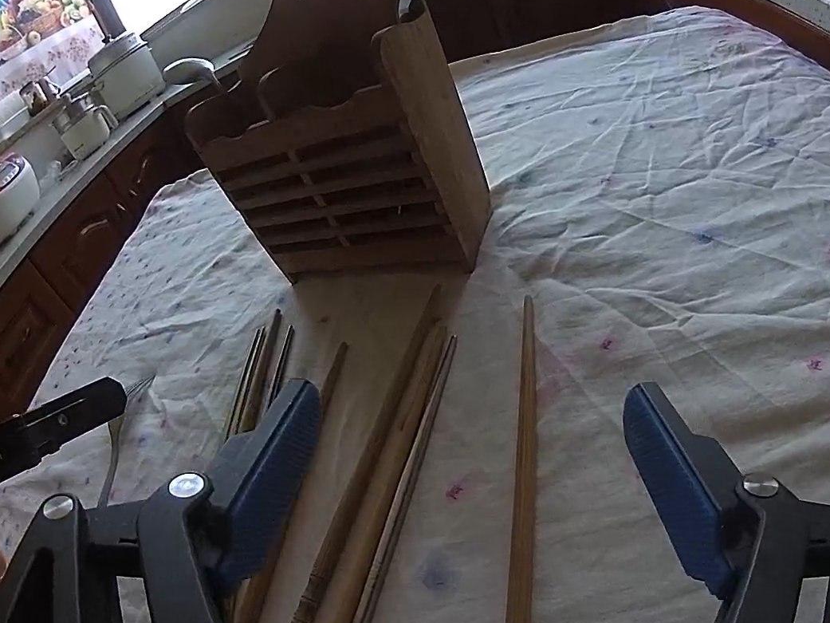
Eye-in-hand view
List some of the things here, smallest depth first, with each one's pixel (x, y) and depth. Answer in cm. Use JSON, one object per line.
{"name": "wooden chopstick", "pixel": [253, 407], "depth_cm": 24.7}
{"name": "white rice cooker", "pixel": [126, 75], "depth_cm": 143.4}

